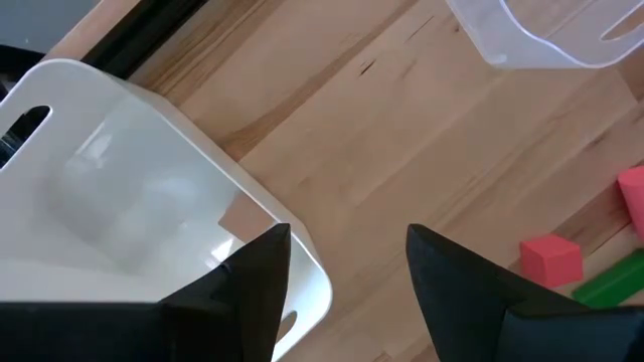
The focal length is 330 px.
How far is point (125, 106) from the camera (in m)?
0.233
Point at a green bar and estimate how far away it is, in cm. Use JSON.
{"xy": [618, 283], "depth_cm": 28.3}
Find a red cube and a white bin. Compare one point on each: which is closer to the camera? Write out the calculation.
Red cube: pixel (550, 254), depth ≈ 25.7 cm
White bin: pixel (535, 51), depth ≈ 20.6 cm
Comparison: 20.6 < 25.7
Closer: white bin
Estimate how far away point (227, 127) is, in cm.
24.4
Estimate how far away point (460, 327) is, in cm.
7.5
